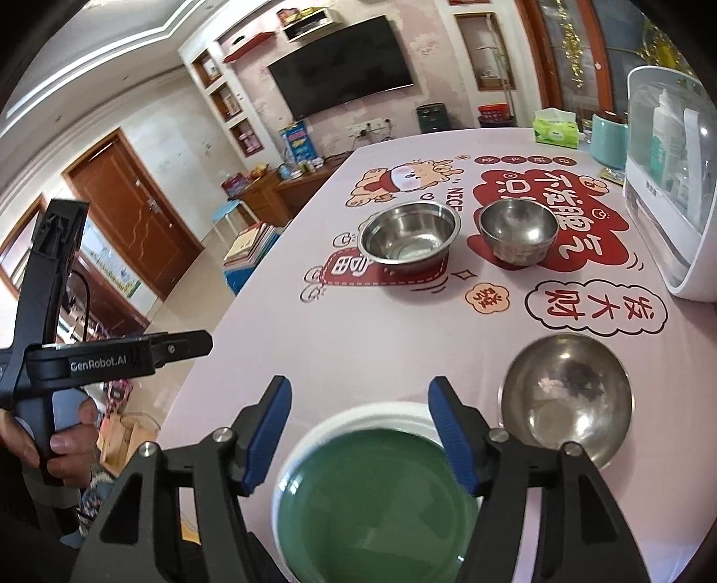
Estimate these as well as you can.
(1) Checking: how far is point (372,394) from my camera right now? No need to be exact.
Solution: 11 inches
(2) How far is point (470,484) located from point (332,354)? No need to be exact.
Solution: 11 inches
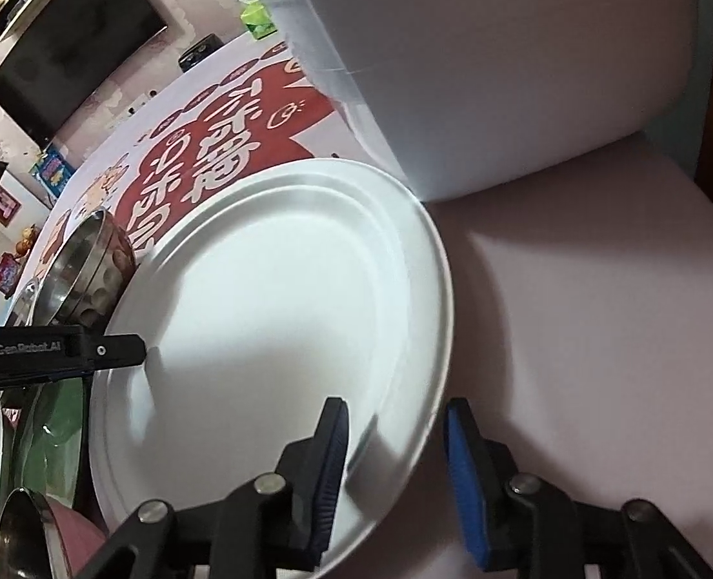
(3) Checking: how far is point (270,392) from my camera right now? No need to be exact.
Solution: 6 inches
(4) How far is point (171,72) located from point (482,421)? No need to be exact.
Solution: 88 inches
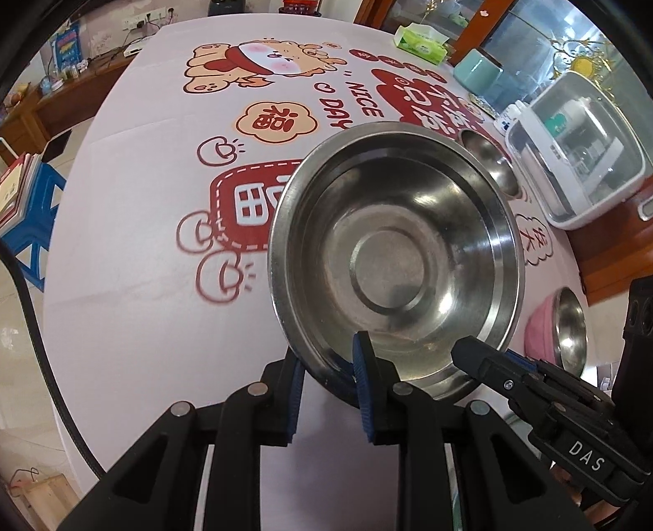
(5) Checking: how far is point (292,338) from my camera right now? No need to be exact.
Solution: 4 inches
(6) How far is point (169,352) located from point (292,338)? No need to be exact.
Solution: 5 inches
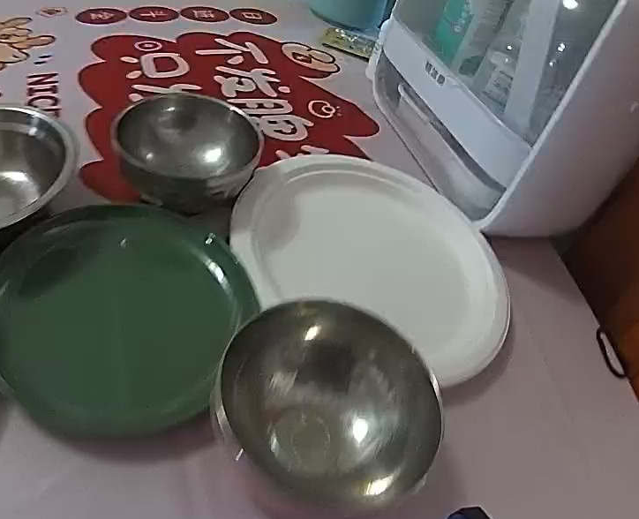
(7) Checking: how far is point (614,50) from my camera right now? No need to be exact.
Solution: 13 inches
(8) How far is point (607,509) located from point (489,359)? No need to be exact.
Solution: 6 inches
